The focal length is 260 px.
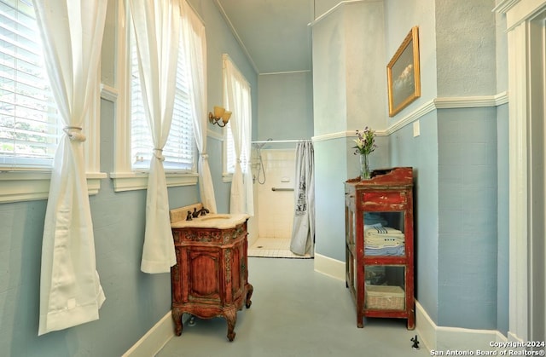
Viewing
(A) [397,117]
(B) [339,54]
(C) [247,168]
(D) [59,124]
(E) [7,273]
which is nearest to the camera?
(E) [7,273]

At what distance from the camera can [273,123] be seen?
4.89 m

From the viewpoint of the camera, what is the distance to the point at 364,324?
2.08 metres

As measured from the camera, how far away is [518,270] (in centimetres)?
139

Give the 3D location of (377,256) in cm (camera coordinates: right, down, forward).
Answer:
(82, 61, 204)

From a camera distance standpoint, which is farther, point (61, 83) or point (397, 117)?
point (397, 117)

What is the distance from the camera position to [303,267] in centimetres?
338

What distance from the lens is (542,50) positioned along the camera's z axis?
1318mm

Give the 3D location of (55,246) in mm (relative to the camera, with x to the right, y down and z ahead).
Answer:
(-874, 275, 1050)

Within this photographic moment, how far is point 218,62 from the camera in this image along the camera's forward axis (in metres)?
3.05

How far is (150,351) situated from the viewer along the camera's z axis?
169 centimetres

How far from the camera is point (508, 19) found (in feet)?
4.70

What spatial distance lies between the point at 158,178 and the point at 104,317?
0.81 m

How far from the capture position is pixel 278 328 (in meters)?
2.03

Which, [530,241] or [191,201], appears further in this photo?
[191,201]

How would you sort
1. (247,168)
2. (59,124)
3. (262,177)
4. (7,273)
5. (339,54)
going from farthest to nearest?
1. (262,177)
2. (247,168)
3. (339,54)
4. (59,124)
5. (7,273)

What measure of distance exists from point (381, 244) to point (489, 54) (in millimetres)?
1441

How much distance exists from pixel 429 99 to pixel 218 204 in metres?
2.28

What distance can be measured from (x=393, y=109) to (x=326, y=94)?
90 centimetres

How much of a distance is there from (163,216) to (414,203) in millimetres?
1868

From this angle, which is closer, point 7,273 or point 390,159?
point 7,273

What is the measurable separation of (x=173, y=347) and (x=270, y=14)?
3547 mm

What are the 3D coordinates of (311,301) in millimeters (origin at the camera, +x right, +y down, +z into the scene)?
(368, 1165, 2473)
